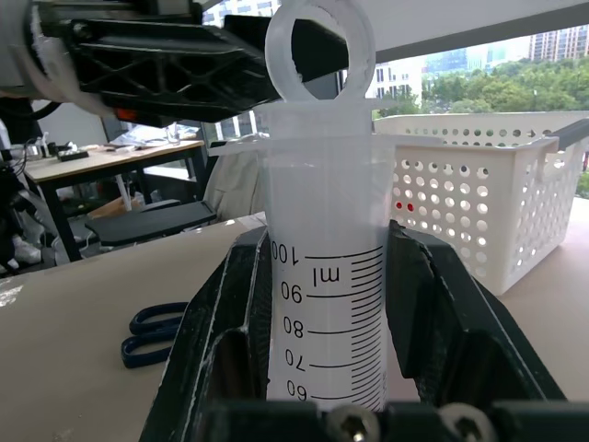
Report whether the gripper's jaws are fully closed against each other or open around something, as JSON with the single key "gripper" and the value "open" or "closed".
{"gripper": "open"}

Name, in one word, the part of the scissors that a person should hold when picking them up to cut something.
Handles

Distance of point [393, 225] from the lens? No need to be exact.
94mm

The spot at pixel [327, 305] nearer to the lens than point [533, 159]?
yes

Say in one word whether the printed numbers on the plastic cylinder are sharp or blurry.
Sharp

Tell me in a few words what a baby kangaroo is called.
A joey

